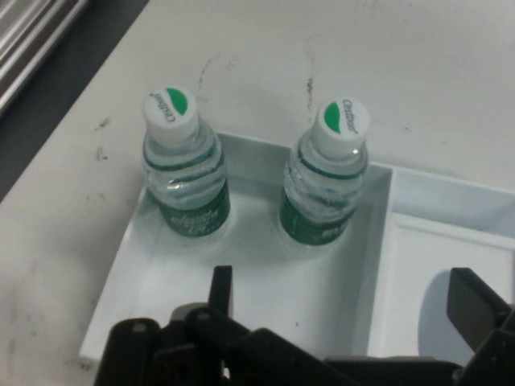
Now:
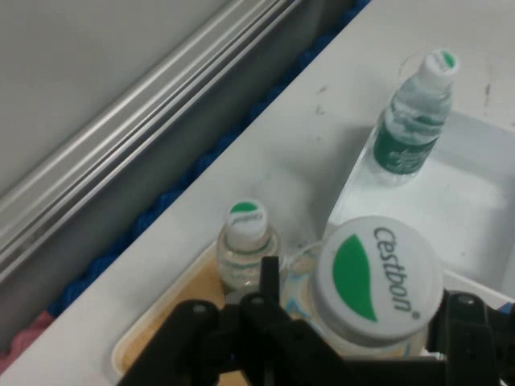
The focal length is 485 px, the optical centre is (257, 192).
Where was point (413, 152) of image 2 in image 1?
[195, 216]
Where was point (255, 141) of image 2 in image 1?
[13, 217]
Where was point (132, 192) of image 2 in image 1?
out of view
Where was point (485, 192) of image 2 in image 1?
hidden
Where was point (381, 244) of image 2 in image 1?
out of view
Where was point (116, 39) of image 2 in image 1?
out of view
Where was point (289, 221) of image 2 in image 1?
[66, 330]
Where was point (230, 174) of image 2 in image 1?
out of view
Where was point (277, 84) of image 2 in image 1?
hidden
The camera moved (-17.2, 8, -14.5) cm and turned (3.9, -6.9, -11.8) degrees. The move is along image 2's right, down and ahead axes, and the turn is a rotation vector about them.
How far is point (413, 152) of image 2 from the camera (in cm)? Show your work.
In image 1: (195, 216)
Lens distortion: small
With the camera's turn undone = (195, 216) rotated by (-3.9, 6.9, 11.8) degrees = (246, 242)
Disparity in x = 246 - 413 = -167 px
Pixels from centre = 246 - 257 = -11 px
Depth = (focal length * move right - pixels from centre * move ahead) / disparity = (485 * (-17.2) - (-11) * (-14.5)) / (-167) = (-8342 - 159.5) / (-167) = -8501.5 / (-167) = 50.9 cm
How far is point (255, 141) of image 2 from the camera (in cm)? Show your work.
In image 1: (13, 217)
Lens distortion: small
With the camera's turn undone = (13, 217) rotated by (-3.9, 6.9, 11.8) degrees = (78, 206)
Disparity in x = 78 - 255 = -177 px
Pixels from centre = 78 - 257 = -179 px
Depth = (focal length * move right - pixels from centre * move ahead) / disparity = (485 * (-17.2) - (-179) * (-14.5)) / (-177) = (-8342 - 2595.5) / (-177) = -10937.5 / (-177) = 61.8 cm
